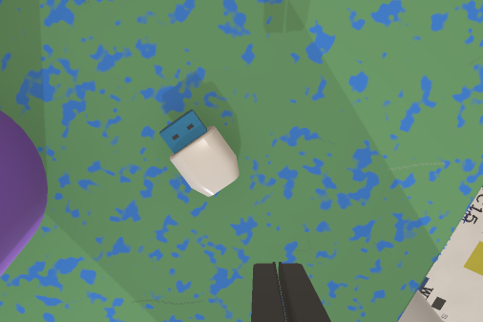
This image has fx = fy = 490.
Pointing the fingers straight at the plug located at 200,154 calls for a shift of 0.9in left and 1.0in up.
The Euclidean distance from the gripper fingertips to pixel 320,176 is 1.9in.
Projected onto the approach axis, the distance from the fingertips to the plug located at 200,154 comes to 1.2in.
The distance separating pixel 110,264 from the fingertips is 2.9in.
